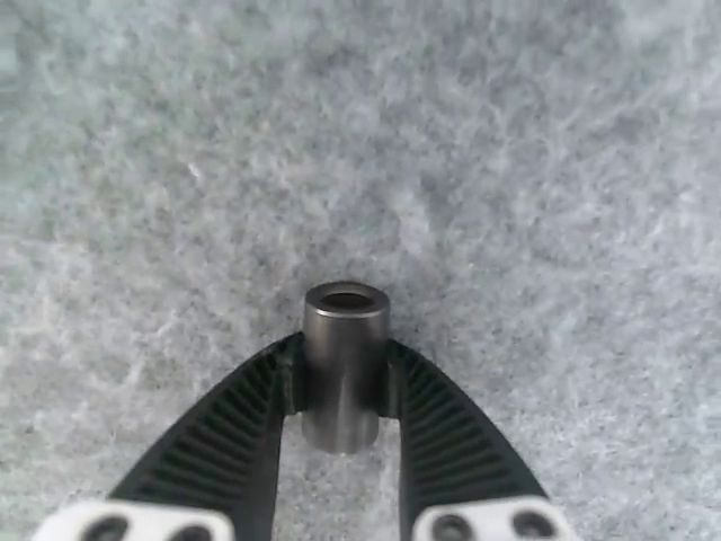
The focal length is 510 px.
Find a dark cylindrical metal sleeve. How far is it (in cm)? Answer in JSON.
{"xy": [346, 318], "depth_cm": 10.3}
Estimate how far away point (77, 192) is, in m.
0.108
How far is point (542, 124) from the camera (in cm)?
10.6
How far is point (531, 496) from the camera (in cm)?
7.9
